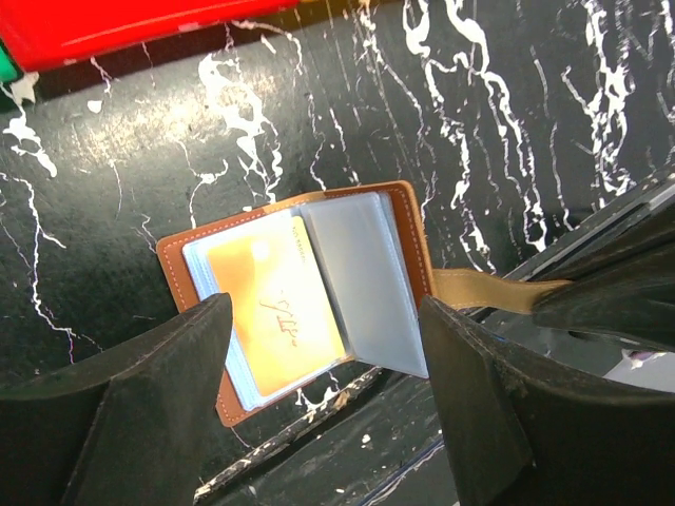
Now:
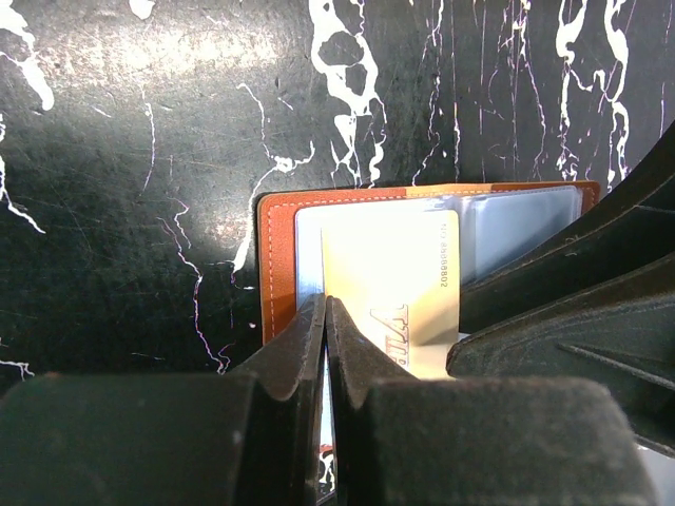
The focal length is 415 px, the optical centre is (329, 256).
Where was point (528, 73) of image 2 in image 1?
[389, 72]
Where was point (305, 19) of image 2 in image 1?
[199, 84]
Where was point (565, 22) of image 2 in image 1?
[412, 28]
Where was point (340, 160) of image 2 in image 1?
[248, 168]
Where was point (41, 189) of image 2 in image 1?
[59, 222]
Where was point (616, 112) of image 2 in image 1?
[488, 80]
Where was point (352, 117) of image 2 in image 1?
[250, 137]
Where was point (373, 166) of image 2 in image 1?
[275, 166]
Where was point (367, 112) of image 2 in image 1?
[260, 131]
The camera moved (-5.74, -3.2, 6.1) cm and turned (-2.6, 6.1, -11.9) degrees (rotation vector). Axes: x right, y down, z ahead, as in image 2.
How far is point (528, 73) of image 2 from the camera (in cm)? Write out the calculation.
Match in image 1: (389, 72)
Lens distortion: small
With the camera's turn undone = (389, 72) rotated by (2.6, -6.1, 11.9) degrees = (384, 64)
Parallax in x = 384 − 528 = -144 px
Pixels from centre = 384 − 329 = 55 px
Depth = (focal length × move right − pixels from centre × move ahead) / parallax = (415 × (-5.74) − 55 × 6.1) / (-144) = (-2382.1 − 335.5) / (-144) = -2717.6 / (-144) = 18.9 cm
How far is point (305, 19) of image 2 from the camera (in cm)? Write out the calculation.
Match in image 1: (199, 84)
Lens distortion: small
With the camera's turn undone = (199, 84) rotated by (2.6, -6.1, 11.9) degrees = (189, 25)
Parallax in x = 189 − 305 = -116 px
Pixels from centre = 189 − 329 = -140 px
Depth = (focal length × move right − pixels from centre × move ahead) / parallax = (415 × (-5.74) − (-140) × 6.1) / (-116) = (-2382.1 − (-854)) / (-116) = -1528.1 / (-116) = 13.2 cm
